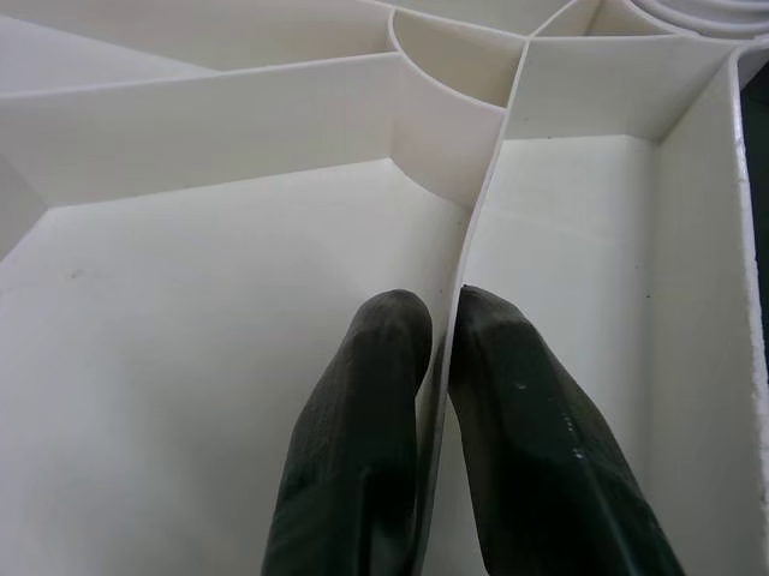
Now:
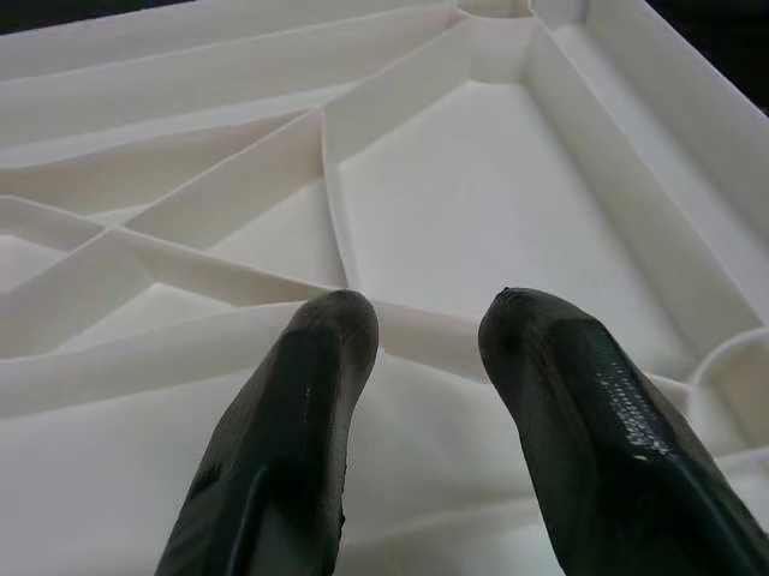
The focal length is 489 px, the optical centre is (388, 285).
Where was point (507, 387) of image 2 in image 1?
on the gripper
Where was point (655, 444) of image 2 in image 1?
on the gripper
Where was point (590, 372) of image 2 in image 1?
on the gripper
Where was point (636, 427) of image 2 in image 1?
on the gripper
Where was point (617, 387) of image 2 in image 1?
on the gripper
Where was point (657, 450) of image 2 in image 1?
on the gripper
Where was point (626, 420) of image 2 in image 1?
on the gripper
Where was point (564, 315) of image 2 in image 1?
on the gripper
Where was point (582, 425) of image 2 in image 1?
on the gripper
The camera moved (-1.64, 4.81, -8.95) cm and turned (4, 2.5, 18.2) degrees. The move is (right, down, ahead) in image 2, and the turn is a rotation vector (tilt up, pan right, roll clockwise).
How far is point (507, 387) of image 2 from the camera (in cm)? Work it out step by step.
Same point in image 1: it moves with the camera, so can't triangulate
Depth by eye ≈ 8.8 cm
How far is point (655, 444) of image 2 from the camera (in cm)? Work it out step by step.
Same point in image 1: it moves with the camera, so can't triangulate
Depth by eye ≈ 5.7 cm
